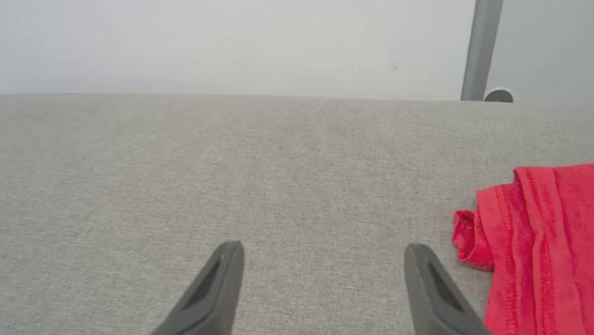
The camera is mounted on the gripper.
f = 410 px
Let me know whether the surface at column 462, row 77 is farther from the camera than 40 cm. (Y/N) Y
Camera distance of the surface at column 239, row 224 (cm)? about 28.9 cm
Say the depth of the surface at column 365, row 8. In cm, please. about 59.0 cm
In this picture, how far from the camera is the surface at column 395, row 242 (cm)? about 26.5 cm
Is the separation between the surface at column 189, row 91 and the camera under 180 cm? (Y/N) Y
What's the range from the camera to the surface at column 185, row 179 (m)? about 0.337 m
